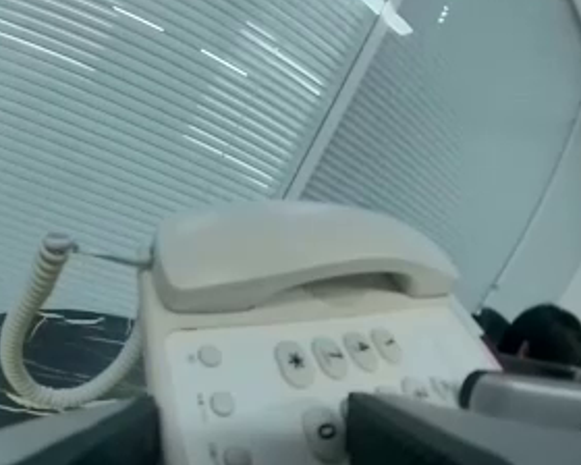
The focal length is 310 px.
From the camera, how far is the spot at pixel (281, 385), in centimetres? From the lens, the spot at pixel (281, 385) is about 9.5 cm away.
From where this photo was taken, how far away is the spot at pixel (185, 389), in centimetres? The spot at pixel (185, 389) appears at a camera distance of 8.5 cm.
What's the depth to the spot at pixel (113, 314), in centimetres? The spot at pixel (113, 314) sits 67.9 cm from the camera.
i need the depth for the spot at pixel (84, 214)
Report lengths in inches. The depth of the spot at pixel (84, 214) is 23.4 in.
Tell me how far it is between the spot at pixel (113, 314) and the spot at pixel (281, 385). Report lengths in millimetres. The vector from the spot at pixel (113, 314) to the spot at pixel (281, 385) has a length of 743 mm.
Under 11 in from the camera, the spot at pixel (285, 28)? nope
